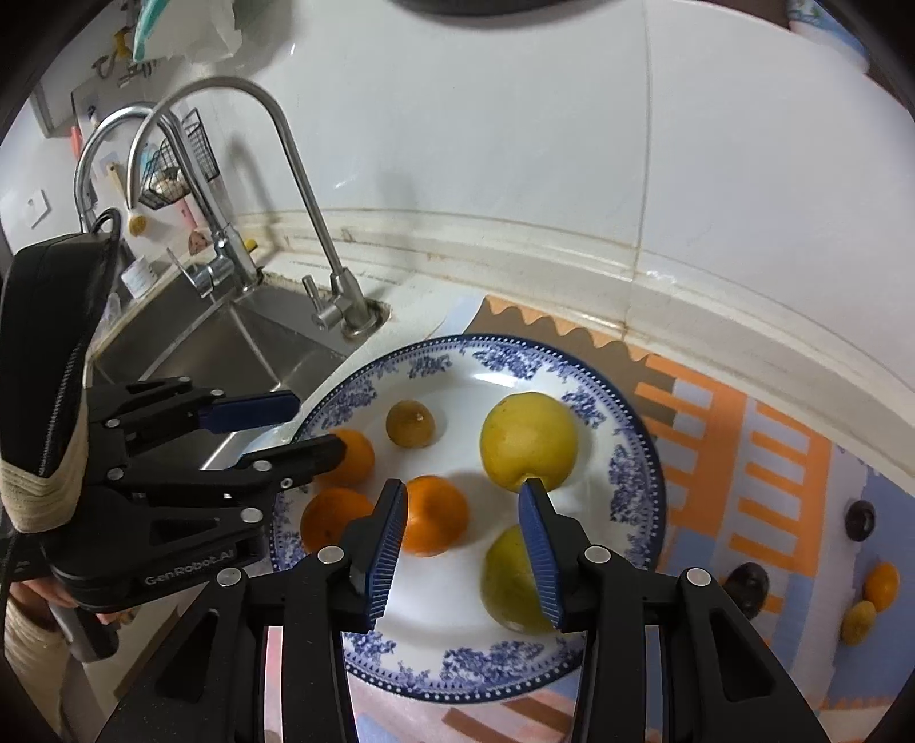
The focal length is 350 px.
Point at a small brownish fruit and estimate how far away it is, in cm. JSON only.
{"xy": [410, 423], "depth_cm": 19.5}
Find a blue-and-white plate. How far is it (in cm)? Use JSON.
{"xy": [635, 458], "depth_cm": 16.9}
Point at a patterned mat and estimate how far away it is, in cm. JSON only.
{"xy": [744, 435], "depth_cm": 17.1}
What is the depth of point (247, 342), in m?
0.353
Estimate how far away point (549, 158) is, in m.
0.196
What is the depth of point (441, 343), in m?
0.244
